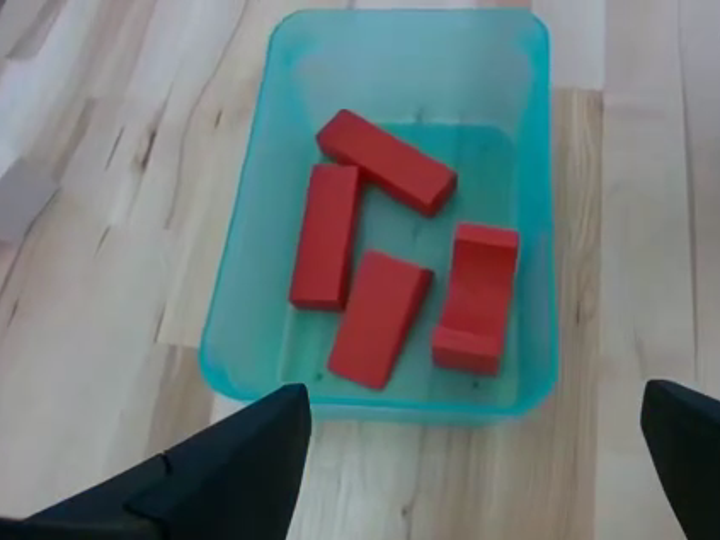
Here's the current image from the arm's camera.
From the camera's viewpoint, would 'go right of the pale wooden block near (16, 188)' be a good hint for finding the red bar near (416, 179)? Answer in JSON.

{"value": "yes"}

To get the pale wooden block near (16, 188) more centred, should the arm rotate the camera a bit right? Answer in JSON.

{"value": "no"}

